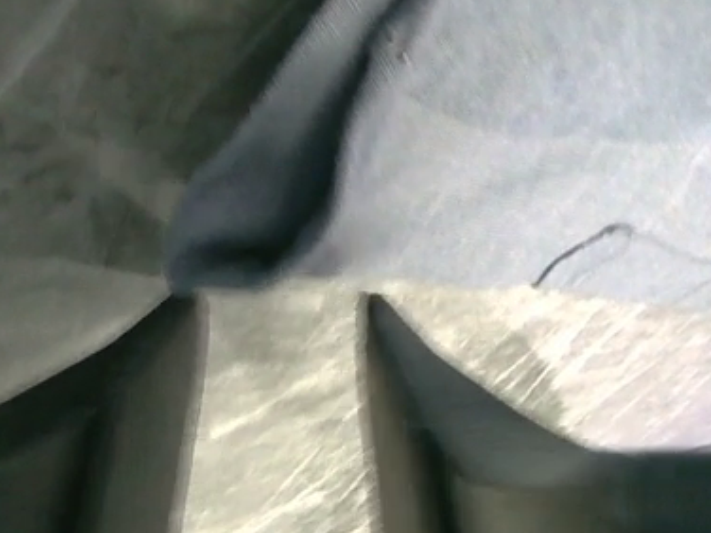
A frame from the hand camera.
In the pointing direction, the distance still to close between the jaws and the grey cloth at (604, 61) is 0.045 m.
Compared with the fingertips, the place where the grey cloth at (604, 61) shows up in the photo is higher.
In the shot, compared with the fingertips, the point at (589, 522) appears lower.
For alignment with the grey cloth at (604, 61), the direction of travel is right.
